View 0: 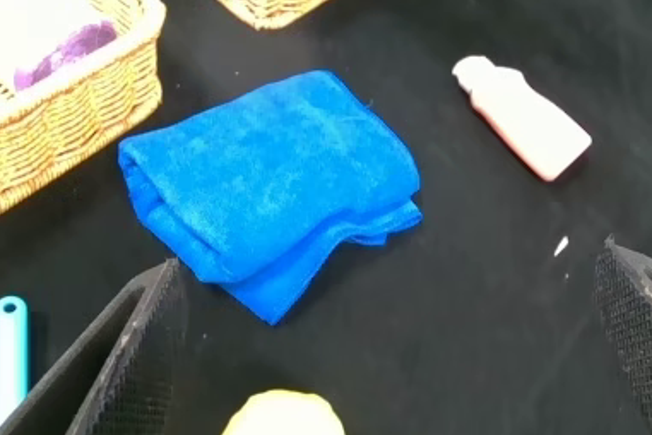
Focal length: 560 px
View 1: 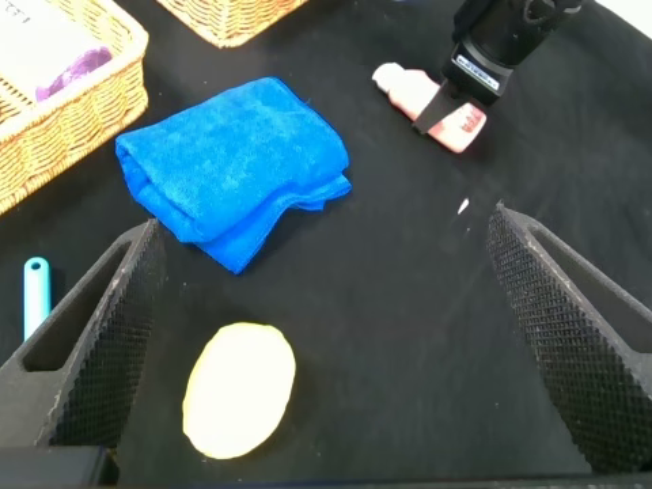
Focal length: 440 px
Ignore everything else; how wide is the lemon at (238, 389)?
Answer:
About 5.9cm across.
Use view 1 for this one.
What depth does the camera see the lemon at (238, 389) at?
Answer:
About 24.6cm from the camera.
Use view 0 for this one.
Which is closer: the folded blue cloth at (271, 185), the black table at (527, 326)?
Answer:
The folded blue cloth, it seems.
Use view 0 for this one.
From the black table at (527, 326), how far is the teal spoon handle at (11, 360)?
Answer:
They're about 29.6cm apart.
